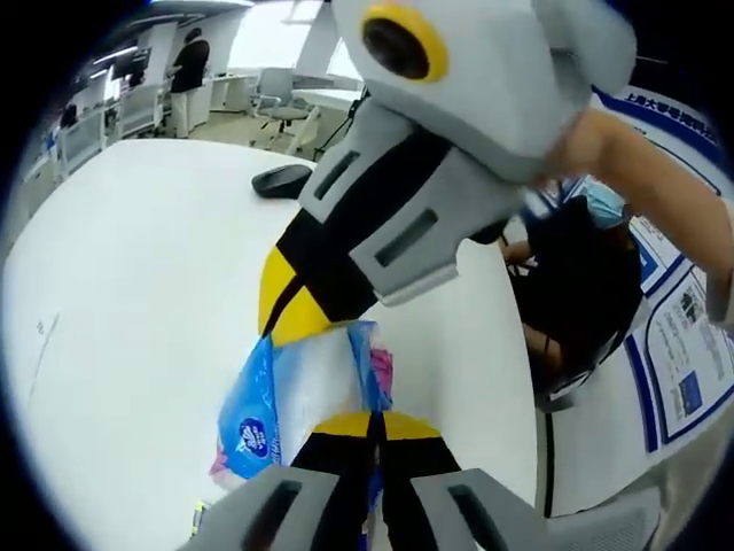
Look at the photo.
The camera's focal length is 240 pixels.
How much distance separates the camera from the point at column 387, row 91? about 0.060 metres
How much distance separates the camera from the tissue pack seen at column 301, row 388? about 0.108 metres
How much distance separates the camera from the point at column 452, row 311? about 0.272 metres
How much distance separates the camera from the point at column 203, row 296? about 0.175 metres
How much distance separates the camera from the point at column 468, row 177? about 0.068 metres
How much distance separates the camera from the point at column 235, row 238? about 0.226 metres
